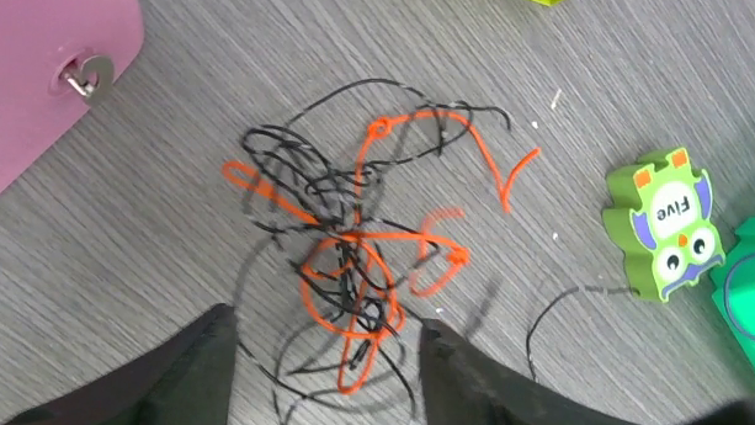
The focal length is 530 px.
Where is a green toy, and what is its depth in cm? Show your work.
Position in the image: (658, 224)
Opposite edges: (618, 244), (712, 204)
Size in pixels = √((712 - 618)² + (244 - 204)²) = 102 px
Physical size ≈ 5.3 cm
Distance from the camera = focal length × physical size / size in pixels = 530 × 5.3 / 102 = 27.5 cm
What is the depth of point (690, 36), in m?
0.28
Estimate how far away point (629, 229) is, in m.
0.26
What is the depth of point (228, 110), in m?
0.21
